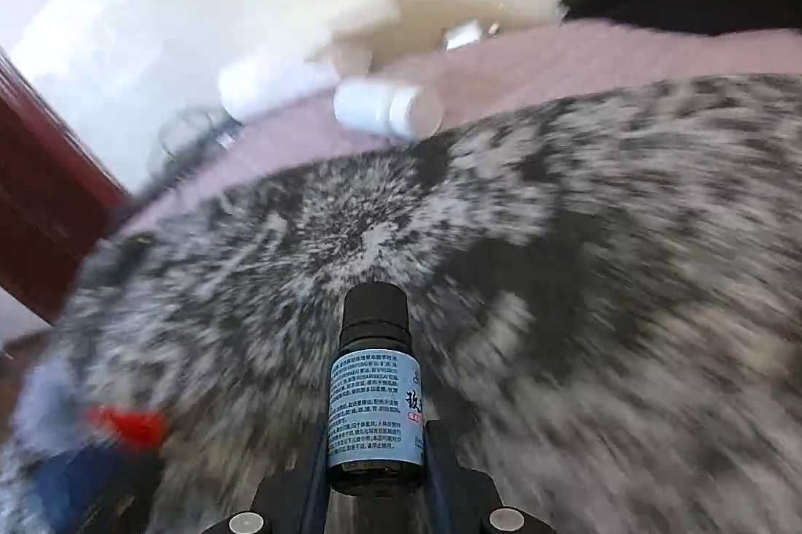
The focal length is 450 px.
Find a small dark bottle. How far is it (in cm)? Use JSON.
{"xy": [375, 380], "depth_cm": 11.7}
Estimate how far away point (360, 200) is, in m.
0.270
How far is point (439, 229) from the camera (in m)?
0.228
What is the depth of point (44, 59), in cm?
50.0
